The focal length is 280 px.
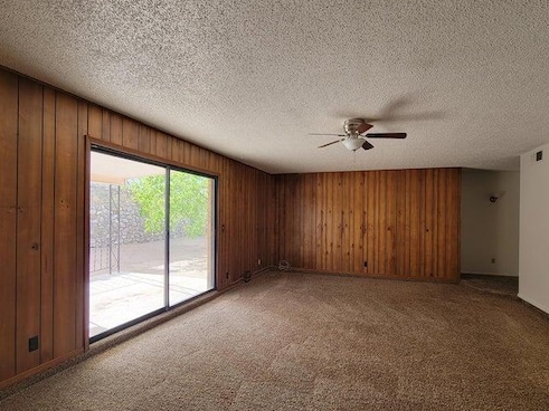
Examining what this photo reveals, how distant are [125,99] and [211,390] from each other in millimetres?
2429

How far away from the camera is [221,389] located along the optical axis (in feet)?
6.46

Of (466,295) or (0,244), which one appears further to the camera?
(466,295)

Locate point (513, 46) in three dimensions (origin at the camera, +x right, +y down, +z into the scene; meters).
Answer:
(1.36, -0.90, 1.58)

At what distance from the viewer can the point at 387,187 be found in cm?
581

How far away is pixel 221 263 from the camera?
4.57m

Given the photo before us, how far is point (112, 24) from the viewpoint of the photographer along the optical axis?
1501 mm

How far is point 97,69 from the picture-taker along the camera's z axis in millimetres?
1976

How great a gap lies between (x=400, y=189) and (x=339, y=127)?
3311 millimetres

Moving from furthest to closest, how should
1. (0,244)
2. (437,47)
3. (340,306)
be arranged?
(340,306), (0,244), (437,47)

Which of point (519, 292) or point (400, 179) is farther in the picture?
point (400, 179)

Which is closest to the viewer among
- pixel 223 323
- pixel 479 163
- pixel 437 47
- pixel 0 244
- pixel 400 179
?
pixel 437 47

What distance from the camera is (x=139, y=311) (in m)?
3.39

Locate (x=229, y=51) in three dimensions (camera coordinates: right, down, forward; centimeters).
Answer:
(-26, -92, 173)

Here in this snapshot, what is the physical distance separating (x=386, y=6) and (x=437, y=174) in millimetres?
5003

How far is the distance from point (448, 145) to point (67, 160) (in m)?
4.34

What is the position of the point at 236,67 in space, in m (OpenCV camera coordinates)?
(-0.25, -0.91, 1.90)

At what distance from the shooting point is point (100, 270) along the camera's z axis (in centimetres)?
374

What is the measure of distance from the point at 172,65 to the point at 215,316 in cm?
277

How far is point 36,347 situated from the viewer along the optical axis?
210 cm

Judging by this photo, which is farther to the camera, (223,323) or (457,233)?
(457,233)

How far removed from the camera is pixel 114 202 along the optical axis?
133 inches

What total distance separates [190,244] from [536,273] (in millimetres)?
4902
